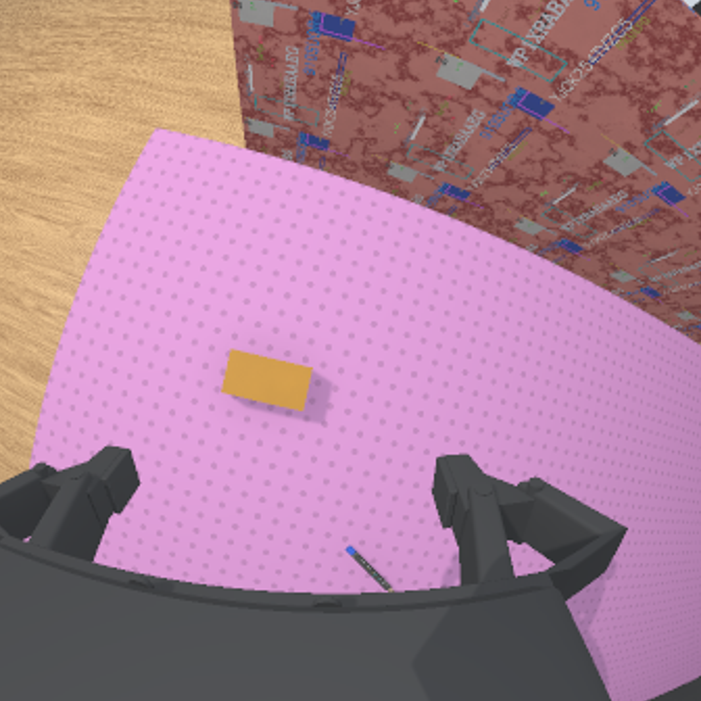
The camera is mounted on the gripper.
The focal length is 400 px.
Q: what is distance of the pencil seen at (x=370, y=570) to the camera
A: 40.2 centimeters
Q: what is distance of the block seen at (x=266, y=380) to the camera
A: 38.1 centimeters
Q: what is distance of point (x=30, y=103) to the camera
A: 103.5 centimeters
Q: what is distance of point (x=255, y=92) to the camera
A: 65.0 centimeters
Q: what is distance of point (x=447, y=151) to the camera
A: 68.9 centimeters
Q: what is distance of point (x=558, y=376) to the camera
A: 46.9 centimeters
